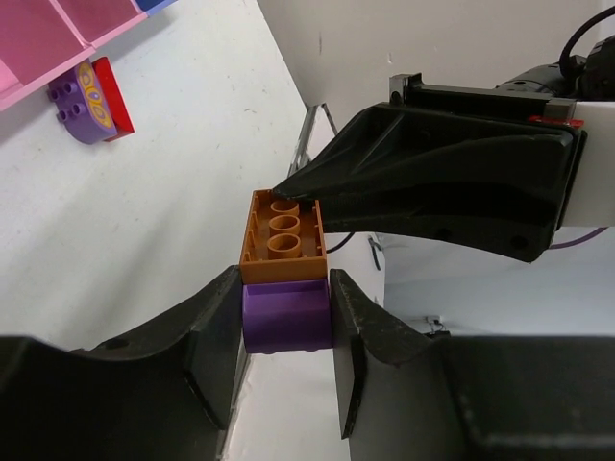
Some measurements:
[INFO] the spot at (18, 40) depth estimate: 24.8 cm
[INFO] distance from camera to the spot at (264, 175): 59.3 cm
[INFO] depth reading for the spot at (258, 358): 48.7 cm
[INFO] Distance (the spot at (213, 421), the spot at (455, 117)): 15.9 cm
